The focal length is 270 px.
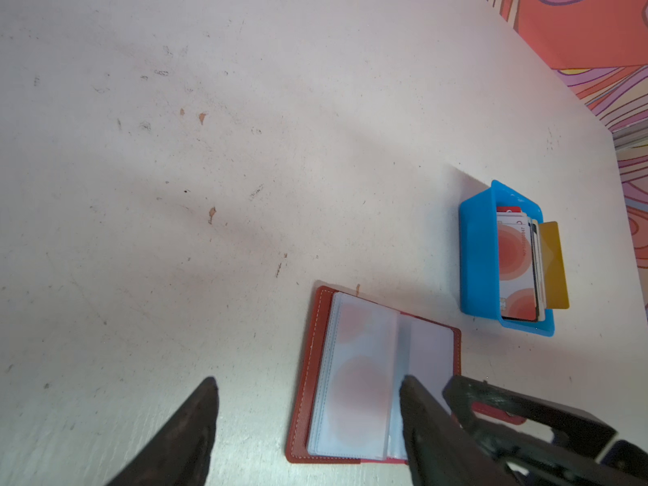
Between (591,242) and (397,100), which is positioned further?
(591,242)

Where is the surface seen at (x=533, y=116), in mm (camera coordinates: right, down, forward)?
(339, -193, 457)

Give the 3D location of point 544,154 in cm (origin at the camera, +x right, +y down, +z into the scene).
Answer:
(34.9, -13.3, 45.0)

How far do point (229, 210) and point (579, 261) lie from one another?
526mm

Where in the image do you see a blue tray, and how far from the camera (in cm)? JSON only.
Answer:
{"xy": [478, 260], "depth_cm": 26.9}

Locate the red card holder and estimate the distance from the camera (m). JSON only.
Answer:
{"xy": [308, 369], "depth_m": 0.184}

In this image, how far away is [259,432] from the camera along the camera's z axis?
16.6cm

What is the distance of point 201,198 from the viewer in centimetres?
17.1

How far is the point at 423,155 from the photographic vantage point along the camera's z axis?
293mm

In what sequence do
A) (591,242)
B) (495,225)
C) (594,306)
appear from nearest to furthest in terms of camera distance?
1. (495,225)
2. (594,306)
3. (591,242)

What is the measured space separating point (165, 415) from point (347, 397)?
11.0cm

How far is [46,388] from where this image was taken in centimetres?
12.2

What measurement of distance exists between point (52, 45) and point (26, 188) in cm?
8.0

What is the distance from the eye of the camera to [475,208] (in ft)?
0.934

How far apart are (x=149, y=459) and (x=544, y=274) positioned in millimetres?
345

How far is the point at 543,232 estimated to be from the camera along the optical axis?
29.7cm

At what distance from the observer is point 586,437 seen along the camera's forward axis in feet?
0.491

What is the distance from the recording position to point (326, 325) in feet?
0.644

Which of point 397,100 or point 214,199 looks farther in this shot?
point 397,100
